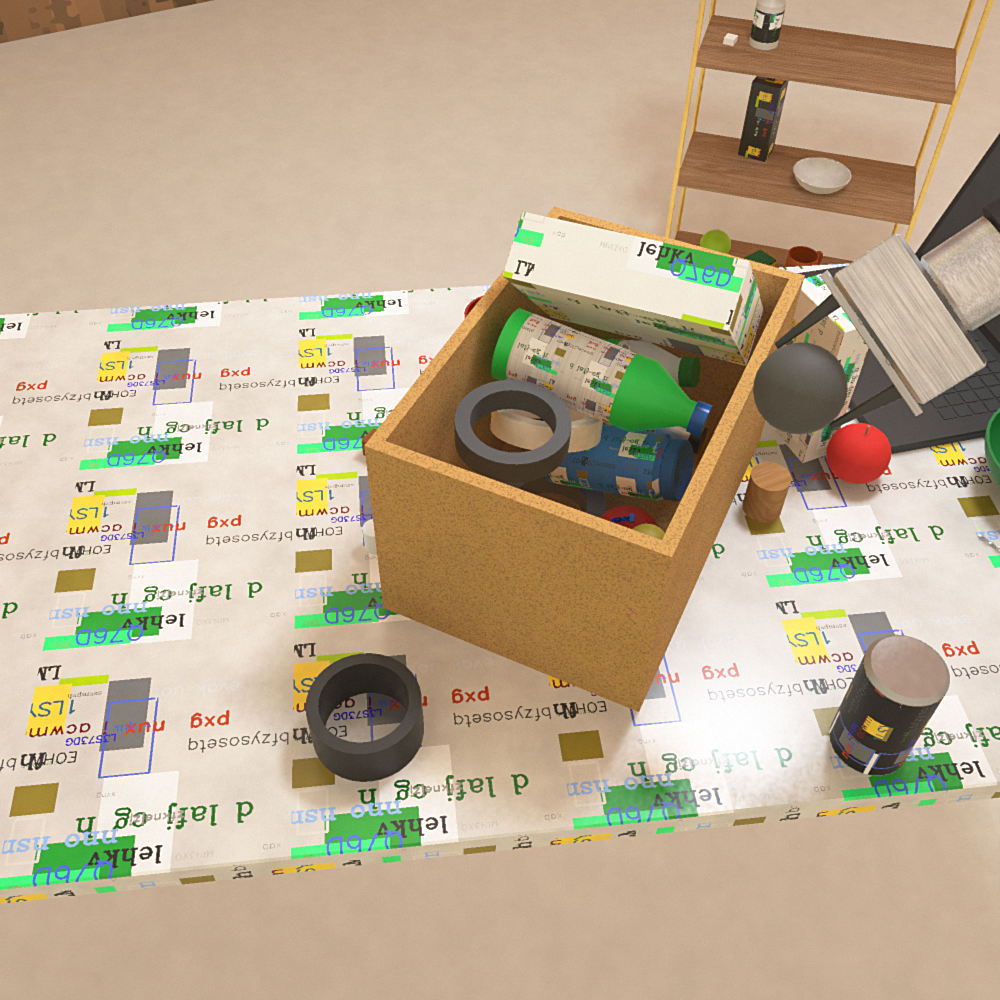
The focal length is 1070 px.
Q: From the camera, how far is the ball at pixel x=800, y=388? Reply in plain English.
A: Depth: 74.9 cm.
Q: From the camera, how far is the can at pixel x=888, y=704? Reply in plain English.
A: Depth: 82.9 cm.
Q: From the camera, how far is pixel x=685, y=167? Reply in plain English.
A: Depth: 256.4 cm.
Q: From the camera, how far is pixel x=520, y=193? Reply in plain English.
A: Depth: 301.5 cm.
